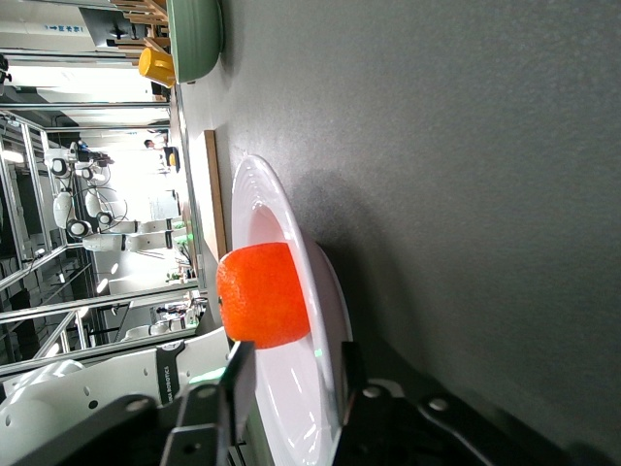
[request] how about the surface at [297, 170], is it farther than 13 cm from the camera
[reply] yes
